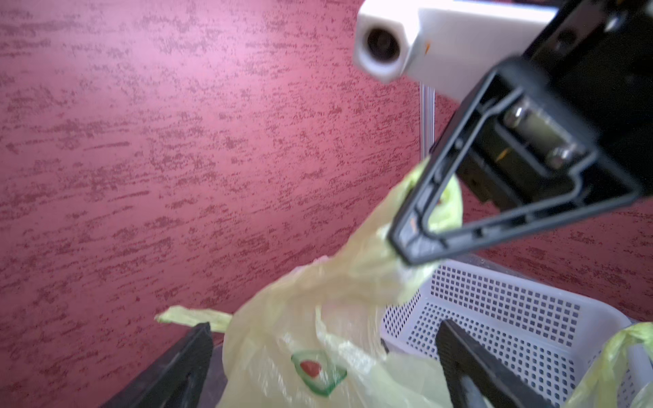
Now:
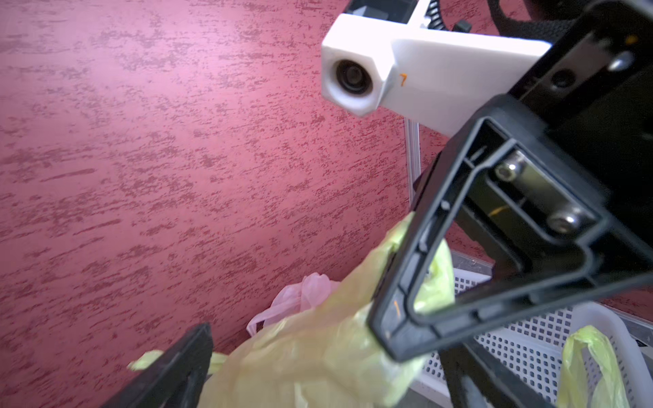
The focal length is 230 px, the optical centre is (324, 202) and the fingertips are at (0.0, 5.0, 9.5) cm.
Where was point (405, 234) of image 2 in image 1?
[422, 172]
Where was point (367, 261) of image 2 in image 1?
[388, 198]
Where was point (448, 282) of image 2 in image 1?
[457, 209]
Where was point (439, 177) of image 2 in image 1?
[453, 124]
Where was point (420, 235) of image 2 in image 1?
[435, 170]
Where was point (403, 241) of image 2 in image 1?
[420, 177]
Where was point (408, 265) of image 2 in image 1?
[424, 192]
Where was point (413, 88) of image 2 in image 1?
[435, 56]
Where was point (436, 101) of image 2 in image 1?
[455, 67]
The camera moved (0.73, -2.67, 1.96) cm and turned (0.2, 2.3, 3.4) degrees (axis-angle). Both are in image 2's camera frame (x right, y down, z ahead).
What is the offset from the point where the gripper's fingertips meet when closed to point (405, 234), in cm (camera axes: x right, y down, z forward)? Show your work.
In image 1: (422, 172)
Lens distortion: small
With the camera's turn undone = (422, 172) rotated by (-0.2, -2.3, -3.4) degrees = (409, 168)
Disparity in y = 168 - 234 = -66 px
Pixels from centre = 168 - 202 = -34 px
Depth = (focal length × move down - pixels from centre × move ahead) / disparity = (230 × (-2.67) - (-34) × 1.96) / (-66) = (-614.1 - (-66.64)) / (-66) = -547.46 / (-66) = 8.3 cm
Right of the camera = (x - centre x) × depth / focal length = (405 - 324) × 8.3 / 230 = 2.9 cm
Down from the camera = (y - centre y) × depth / focal length = (234 - 202) × 8.3 / 230 = 1.2 cm
Offset = (right, down, depth) - fingertips = (2.9, 1.2, 8.3) - (0.0, 5.0, 9.5) = (2.9, -3.8, -1.2) cm
Between the fingers? no
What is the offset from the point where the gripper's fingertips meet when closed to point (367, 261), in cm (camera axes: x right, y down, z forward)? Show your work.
In image 1: (388, 198)
Lens distortion: small
With the camera's turn undone = (388, 198) rotated by (-0.2, -2.3, -3.4) degrees = (378, 195)
Disparity in y = 195 - 261 = -66 px
Pixels from centre = 195 - 202 = -7 px
Depth = (focal length × move down - pixels from centre × move ahead) / disparity = (230 × (-2.67) - (-7) × 1.96) / (-66) = (-614.1 - (-13.72)) / (-66) = -600.38 / (-66) = 9.1 cm
Right of the camera = (x - centre x) × depth / focal length = (367 - 324) × 9.1 / 230 = 1.7 cm
Down from the camera = (y - centre y) × depth / focal length = (261 - 202) × 9.1 / 230 = 2.3 cm
Offset = (right, down, depth) - fingertips = (1.7, 2.3, 9.1) - (0.0, 5.0, 9.5) = (1.7, -2.7, -0.4) cm
Between the fingers? no
